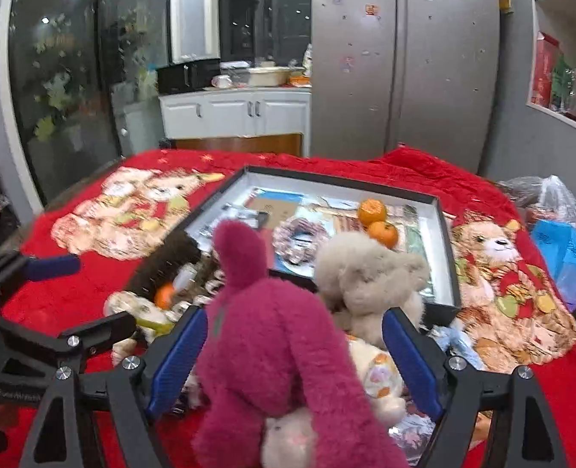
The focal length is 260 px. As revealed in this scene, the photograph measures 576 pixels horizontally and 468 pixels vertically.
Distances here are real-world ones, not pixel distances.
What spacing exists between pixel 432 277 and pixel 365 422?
8.42 inches

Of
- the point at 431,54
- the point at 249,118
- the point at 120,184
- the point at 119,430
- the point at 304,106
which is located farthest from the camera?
the point at 249,118

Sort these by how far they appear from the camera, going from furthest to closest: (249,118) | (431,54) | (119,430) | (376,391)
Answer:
1. (249,118)
2. (431,54)
3. (376,391)
4. (119,430)

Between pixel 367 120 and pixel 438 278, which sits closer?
pixel 438 278

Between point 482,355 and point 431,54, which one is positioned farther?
point 431,54

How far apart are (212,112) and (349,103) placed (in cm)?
110.6

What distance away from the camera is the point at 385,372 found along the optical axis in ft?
0.400

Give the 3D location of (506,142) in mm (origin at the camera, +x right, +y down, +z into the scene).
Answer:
(973, -414, 822)

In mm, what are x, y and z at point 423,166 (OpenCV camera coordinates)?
(274, -139, 473)

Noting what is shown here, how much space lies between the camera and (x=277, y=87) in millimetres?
1572

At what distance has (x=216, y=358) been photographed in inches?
5.14

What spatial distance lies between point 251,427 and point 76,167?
199.1 centimetres

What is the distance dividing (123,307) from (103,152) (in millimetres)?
1983

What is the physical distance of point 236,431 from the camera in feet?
0.357

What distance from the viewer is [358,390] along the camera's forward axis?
0.318ft

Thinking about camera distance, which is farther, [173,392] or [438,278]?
[438,278]

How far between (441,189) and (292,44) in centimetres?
194.5

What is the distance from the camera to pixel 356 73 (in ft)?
3.319

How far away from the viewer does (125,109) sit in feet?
5.425

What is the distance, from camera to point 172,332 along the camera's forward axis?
0.090 meters

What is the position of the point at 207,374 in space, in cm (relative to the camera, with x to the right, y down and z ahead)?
(-4.8, 8.2, 13.4)

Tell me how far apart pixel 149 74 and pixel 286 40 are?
1.189 metres

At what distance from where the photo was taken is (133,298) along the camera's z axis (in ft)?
0.624
